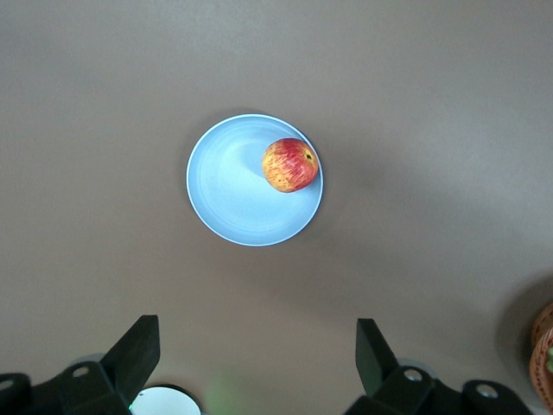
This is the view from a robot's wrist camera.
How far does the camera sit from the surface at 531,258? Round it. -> 55 centimetres
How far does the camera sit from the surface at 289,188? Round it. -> 45 centimetres
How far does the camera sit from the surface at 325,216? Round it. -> 53 centimetres
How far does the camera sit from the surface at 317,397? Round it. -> 67 centimetres
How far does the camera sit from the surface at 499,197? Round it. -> 51 centimetres
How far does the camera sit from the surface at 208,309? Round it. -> 60 centimetres
